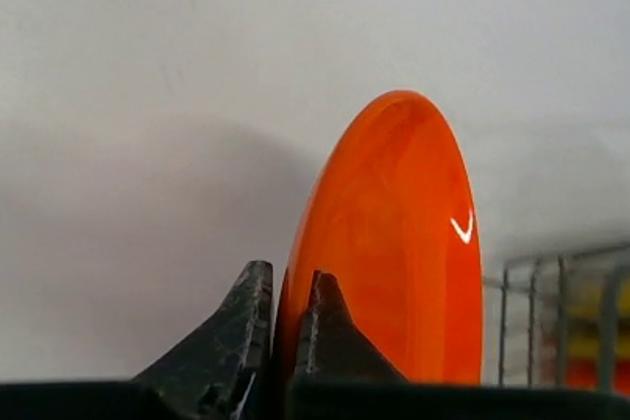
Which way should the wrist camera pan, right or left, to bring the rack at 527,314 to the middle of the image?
Right.
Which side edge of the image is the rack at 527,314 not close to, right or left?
Left.
